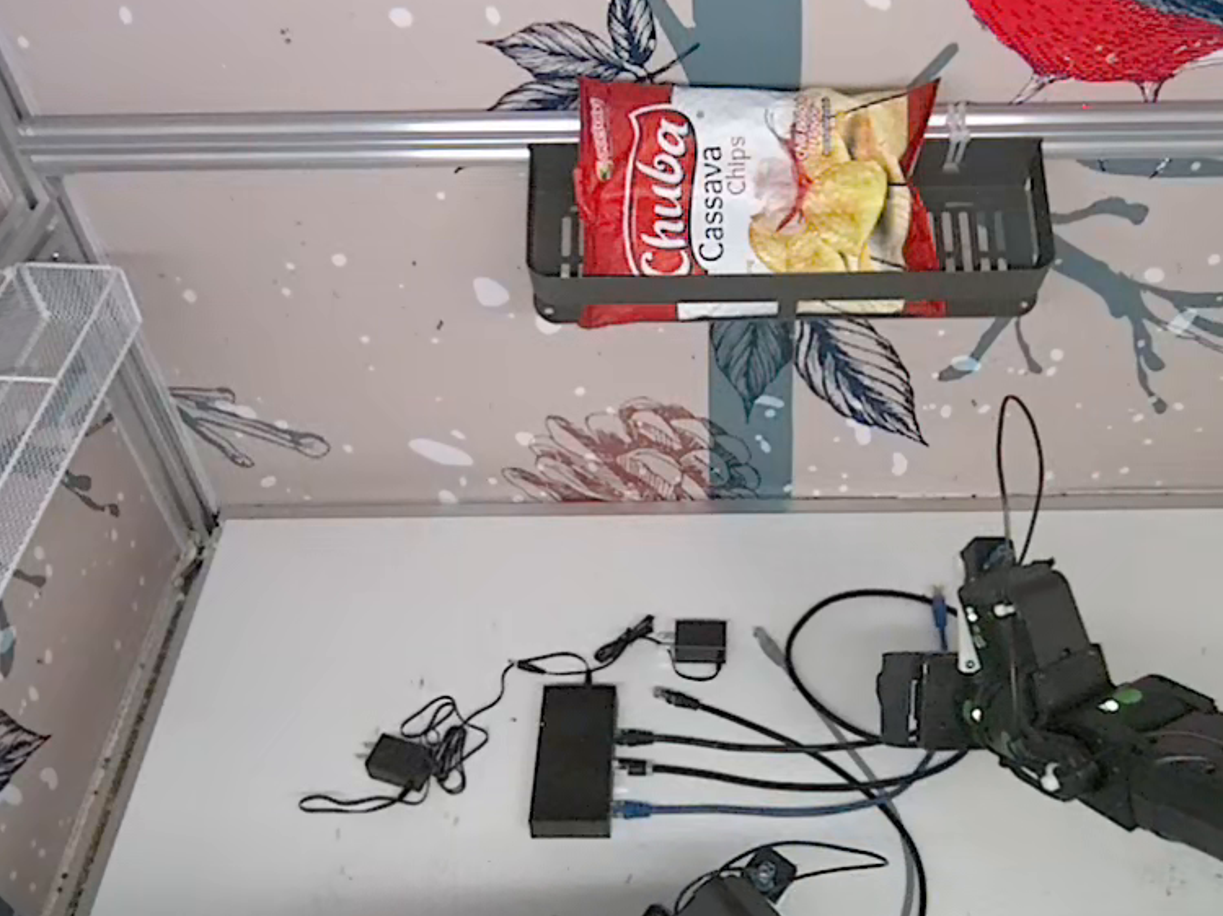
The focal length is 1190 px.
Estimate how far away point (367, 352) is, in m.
1.15
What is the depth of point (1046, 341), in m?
1.16
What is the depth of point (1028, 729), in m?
0.70
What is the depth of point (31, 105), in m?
0.95
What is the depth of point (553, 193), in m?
0.94
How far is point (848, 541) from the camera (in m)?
1.28
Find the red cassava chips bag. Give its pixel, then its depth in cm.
(667, 178), 90.7 cm
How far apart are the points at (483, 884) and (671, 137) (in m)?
0.62
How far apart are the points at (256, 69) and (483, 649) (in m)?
0.53
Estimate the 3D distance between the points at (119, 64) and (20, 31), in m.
0.08
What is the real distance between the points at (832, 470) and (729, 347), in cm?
18.9
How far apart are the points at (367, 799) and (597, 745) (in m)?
0.20
